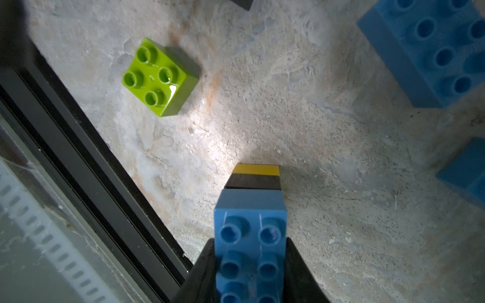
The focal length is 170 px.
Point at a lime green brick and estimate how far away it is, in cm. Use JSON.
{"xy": [159, 79], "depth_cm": 9.8}
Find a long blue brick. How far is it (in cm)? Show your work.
Position in the image: (250, 211)
Endpoints: (214, 245), (285, 245)
Size in the image = 285 - 214 = 71 px
True size ≈ 3.2 cm
Depth = focal length * true size / size in the image = 170 * 3.2 / 71 = 7.7 cm
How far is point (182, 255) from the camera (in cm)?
15.7
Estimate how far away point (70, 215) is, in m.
0.15
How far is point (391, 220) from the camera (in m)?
0.13
